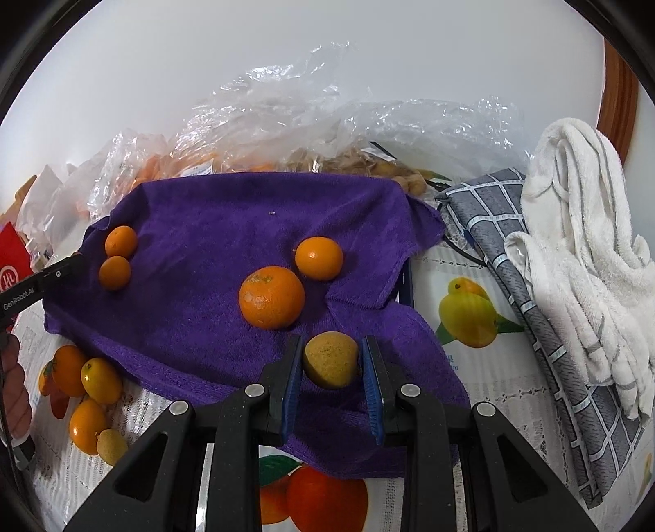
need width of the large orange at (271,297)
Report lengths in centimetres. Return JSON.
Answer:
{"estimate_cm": 4.0}
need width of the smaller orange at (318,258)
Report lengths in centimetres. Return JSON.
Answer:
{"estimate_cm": 3.4}
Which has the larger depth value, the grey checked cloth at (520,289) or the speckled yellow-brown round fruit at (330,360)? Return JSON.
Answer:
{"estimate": "grey checked cloth"}
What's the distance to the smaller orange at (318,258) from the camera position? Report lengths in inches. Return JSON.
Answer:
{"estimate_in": 6.5}
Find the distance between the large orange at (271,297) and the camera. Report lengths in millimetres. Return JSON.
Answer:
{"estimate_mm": 140}
